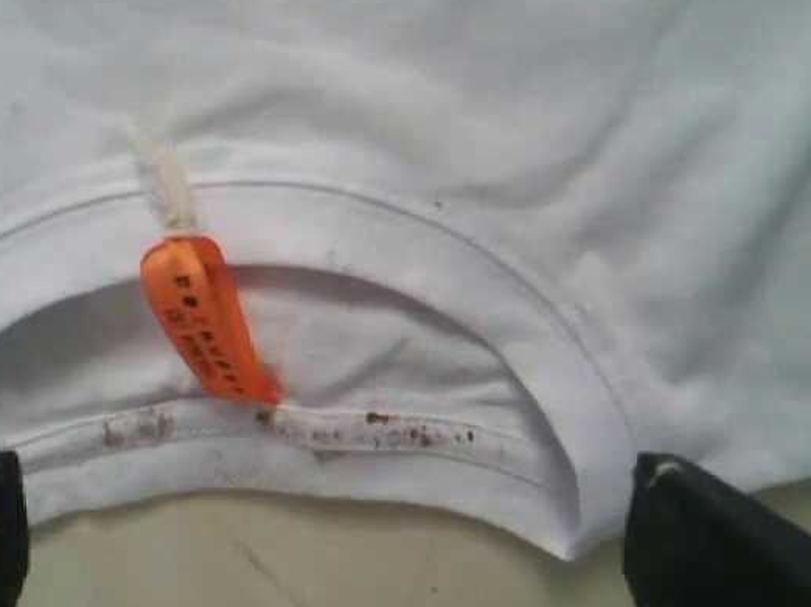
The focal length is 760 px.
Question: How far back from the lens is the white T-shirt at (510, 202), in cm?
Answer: Depth: 17.1 centimeters.

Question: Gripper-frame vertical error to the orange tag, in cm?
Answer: It's 2.2 centimeters up.

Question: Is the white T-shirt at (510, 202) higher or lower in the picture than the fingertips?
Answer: The white T-shirt at (510, 202) is higher in the picture.

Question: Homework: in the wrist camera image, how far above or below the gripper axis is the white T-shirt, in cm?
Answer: That's 3.3 centimeters up, gripper frame.

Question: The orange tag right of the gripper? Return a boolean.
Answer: false

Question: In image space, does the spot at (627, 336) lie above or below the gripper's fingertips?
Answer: In the picture, the spot at (627, 336) is above the gripper's fingertips.

